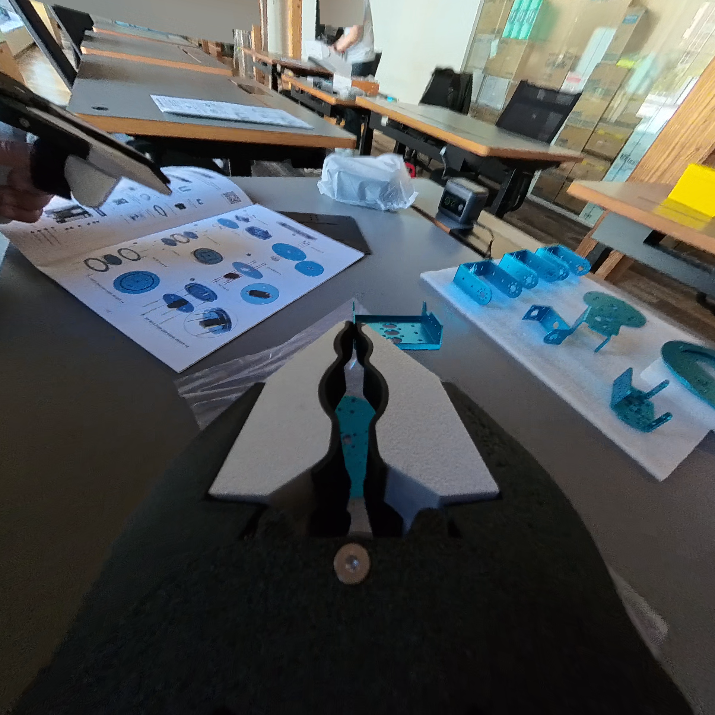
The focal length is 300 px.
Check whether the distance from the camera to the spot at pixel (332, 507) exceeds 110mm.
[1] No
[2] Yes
2
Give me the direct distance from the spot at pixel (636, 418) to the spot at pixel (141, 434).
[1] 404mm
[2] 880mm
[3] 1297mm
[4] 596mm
1
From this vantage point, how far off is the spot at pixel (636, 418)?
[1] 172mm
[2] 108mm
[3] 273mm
3
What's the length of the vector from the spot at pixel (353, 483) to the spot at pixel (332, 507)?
20mm.
